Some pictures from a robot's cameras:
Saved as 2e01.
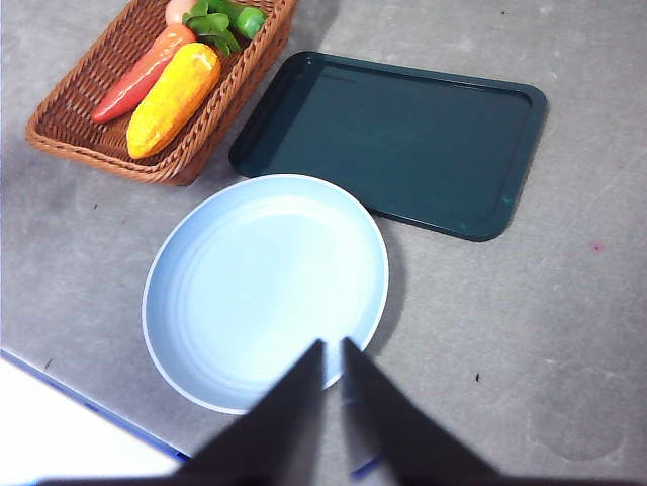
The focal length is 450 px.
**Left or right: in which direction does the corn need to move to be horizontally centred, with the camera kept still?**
Right

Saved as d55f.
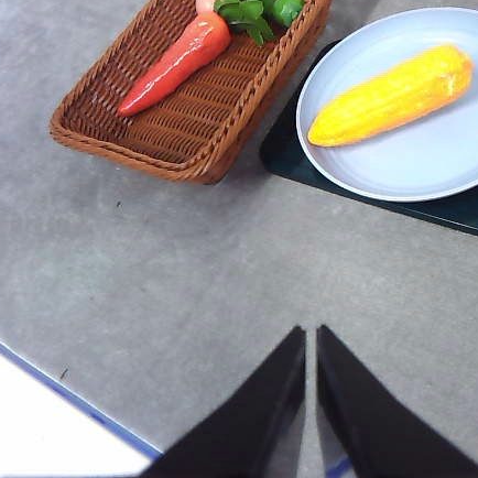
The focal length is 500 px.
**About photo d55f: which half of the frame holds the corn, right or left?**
Right

